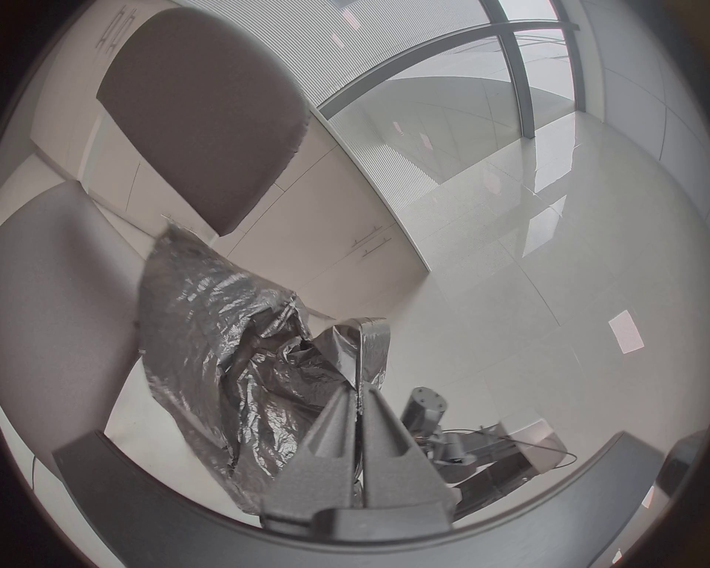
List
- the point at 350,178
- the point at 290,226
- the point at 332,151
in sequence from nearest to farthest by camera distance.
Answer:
the point at 332,151
the point at 350,178
the point at 290,226

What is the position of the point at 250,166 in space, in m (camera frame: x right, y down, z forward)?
(-0.115, -0.130, 0.176)

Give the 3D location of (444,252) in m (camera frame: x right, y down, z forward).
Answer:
(0.510, -0.186, 1.028)

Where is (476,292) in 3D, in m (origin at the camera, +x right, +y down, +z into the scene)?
(0.592, 0.039, 0.839)

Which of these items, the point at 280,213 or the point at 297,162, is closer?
the point at 297,162

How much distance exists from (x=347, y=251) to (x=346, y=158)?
38.8cm

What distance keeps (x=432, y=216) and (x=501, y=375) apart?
3.288ft

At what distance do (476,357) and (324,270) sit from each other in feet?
2.620

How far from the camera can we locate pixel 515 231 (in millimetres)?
815

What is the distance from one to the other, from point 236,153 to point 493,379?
3.333 ft

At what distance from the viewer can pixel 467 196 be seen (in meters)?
1.071

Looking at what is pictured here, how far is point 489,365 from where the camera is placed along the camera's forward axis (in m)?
0.679

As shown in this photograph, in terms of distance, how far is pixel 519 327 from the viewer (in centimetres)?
66.3

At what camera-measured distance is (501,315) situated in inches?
28.70

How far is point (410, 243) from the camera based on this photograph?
2.814 ft

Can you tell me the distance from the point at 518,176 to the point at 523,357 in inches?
42.86

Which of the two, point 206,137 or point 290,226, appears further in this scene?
point 290,226

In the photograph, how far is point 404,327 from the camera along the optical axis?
0.988 metres

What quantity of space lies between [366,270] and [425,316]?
38.3 cm

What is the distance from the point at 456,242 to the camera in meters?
1.005

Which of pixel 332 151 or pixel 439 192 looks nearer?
pixel 332 151

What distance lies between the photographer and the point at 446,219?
1.100 m

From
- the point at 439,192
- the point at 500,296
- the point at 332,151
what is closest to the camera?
the point at 332,151
